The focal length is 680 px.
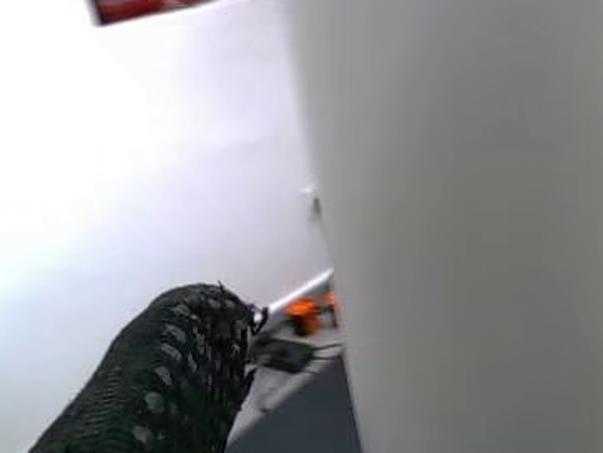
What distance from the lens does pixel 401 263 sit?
5.7 centimetres

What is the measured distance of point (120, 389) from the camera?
69 millimetres

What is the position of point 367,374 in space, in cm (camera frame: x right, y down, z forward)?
(0.7, 1.4, 6.4)

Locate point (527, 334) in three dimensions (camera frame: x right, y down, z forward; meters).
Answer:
(0.019, 0.009, 0.053)

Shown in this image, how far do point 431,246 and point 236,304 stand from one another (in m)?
0.048

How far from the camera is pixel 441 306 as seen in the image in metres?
0.056

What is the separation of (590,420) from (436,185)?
24 mm

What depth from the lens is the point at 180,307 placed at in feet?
0.293

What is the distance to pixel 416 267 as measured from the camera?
0.057 meters

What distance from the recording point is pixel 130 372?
72mm

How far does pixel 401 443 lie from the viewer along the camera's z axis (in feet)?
0.205

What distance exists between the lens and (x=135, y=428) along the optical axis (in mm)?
65

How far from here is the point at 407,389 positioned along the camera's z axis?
0.060 m

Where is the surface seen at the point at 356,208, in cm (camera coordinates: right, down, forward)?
(0.5, -0.2, 5.9)
